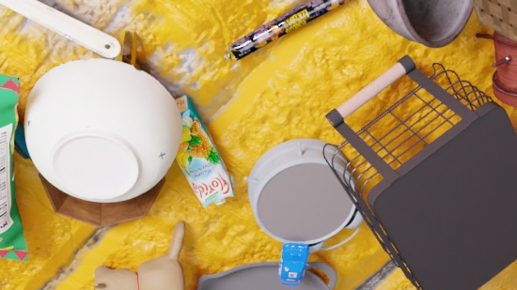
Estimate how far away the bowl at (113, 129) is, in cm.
83.1
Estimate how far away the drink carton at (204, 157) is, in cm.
92.4
